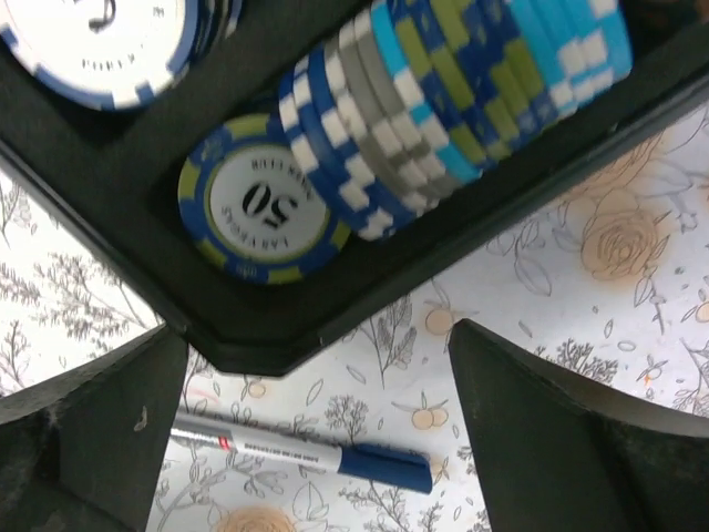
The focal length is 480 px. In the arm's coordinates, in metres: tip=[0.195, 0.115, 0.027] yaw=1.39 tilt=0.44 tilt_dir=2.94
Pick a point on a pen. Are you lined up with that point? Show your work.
Pen: at (396, 468)
Spot straight below the gripper: (317, 293)
Error right in the image ≈ 0.032 m
Error up in the image ≈ -0.081 m
Image right, in the arm's axes = (cos(yaw), sin(yaw)) = (cos(1.39), sin(1.39)) = (0.180, 0.984)
Image up, in the arm's axes = (-sin(yaw), cos(yaw)) = (-0.984, 0.180)
Move = error right × image right + error up × image up = 0.032 × (0.180, 0.984) + (-0.081) × (-0.984, 0.180) = (0.085, 0.017) m
Goal = tip + move = (0.195, 0.115) + (0.085, 0.017) = (0.280, 0.132) m
Length of the move = √(0.085² + 0.017²) = 0.087 m
Lined up (within 0.02 m)? 0.087 ≥ 0.02, so no
